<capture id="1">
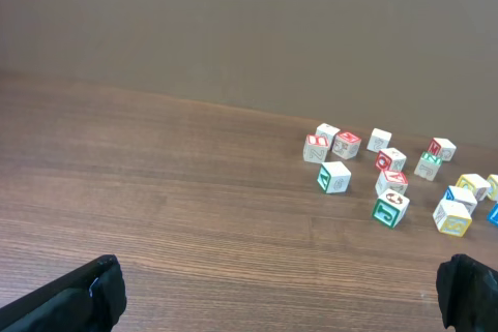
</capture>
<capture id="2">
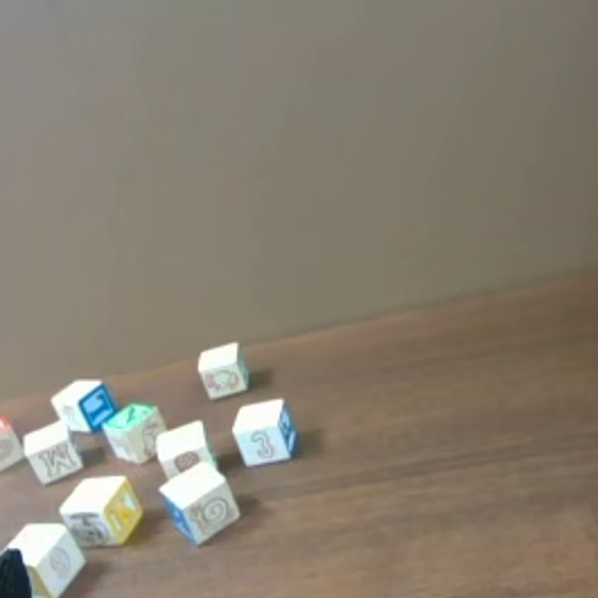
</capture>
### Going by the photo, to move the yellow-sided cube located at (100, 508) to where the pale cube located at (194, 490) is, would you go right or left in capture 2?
Right.

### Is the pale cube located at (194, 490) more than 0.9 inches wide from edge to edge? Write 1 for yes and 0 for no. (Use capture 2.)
1

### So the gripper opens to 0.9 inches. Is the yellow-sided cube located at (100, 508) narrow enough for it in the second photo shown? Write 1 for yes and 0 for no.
0

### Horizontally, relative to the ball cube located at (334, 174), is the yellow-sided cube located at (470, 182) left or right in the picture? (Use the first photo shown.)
Right.

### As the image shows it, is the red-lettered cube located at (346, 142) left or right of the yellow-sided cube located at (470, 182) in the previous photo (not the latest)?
Left.

